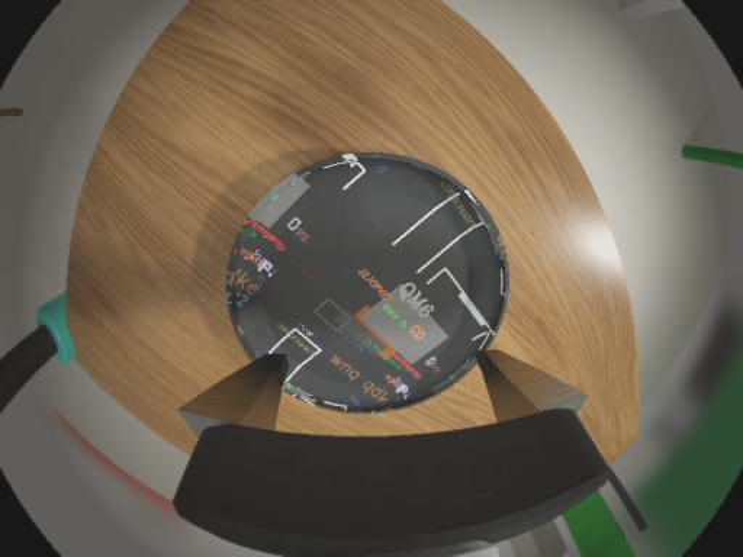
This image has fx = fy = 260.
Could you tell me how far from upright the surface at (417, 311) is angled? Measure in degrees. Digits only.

90

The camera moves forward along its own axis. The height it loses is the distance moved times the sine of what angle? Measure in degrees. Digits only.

69

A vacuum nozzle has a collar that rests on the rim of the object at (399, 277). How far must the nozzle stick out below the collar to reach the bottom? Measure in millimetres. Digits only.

13

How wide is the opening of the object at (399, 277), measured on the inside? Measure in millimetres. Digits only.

181

